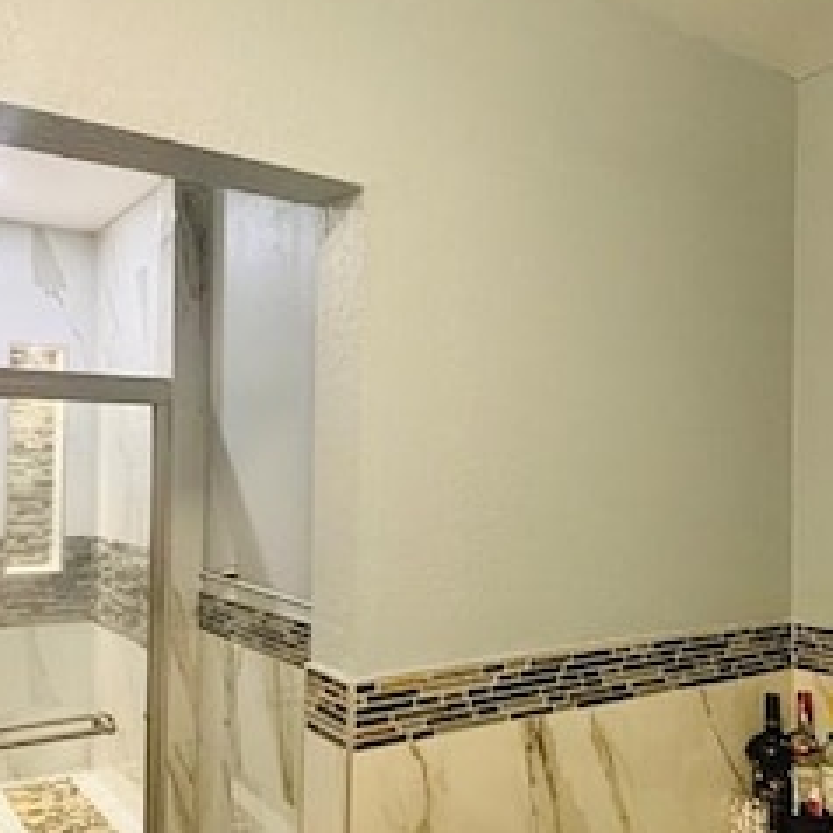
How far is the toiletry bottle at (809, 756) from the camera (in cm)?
153.8
